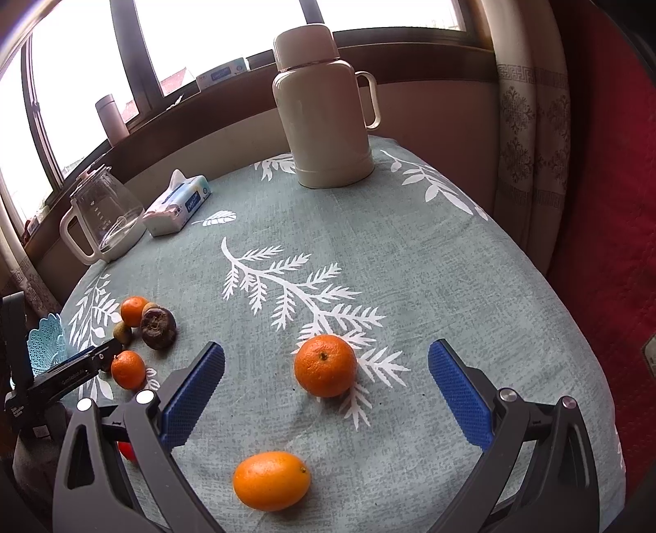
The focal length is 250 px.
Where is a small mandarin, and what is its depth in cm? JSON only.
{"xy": [325, 365], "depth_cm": 13.9}
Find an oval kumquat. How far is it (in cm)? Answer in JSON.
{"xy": [272, 480], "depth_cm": 9.4}
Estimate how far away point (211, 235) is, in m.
0.328
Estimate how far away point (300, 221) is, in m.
0.301
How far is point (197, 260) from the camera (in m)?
0.299
